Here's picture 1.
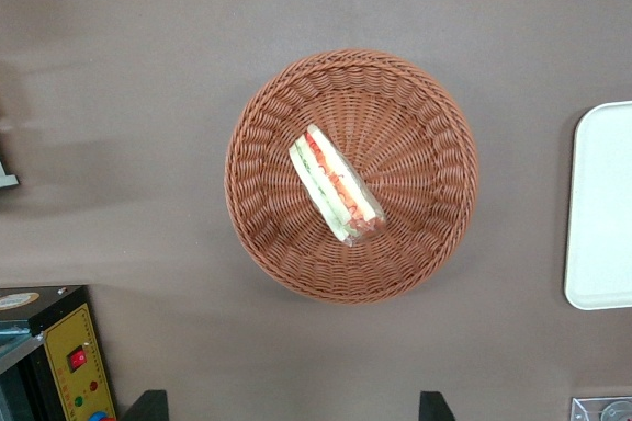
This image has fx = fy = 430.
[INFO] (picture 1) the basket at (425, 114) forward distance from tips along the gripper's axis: 14.1 inches.
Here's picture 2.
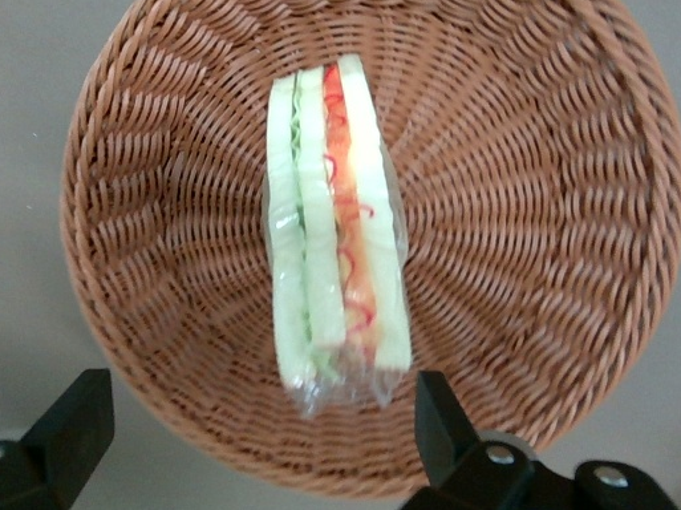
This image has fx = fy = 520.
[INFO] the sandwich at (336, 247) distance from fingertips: 2.1 inches.
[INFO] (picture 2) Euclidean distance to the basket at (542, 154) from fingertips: 7.6 inches.
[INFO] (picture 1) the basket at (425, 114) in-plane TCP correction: 4.9 inches right, then 6.5 inches up.
